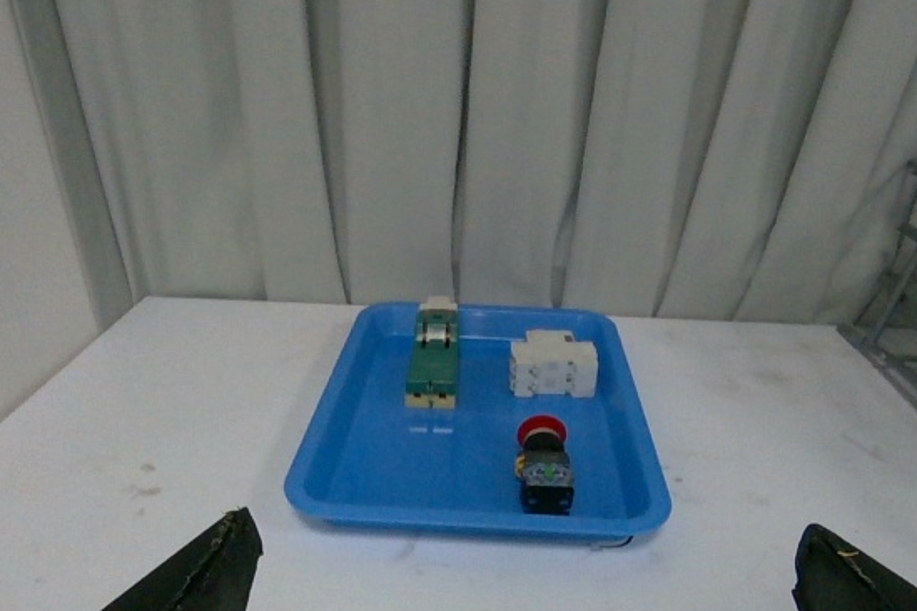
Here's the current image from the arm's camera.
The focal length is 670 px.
What is the distance between the camera and the button @ (547, 464), in centimeters? -> The camera is 47.0 centimeters from the button @ (547, 464).
is the button @ (547, 464) more right than the gripper fingers
(yes/no) -> yes
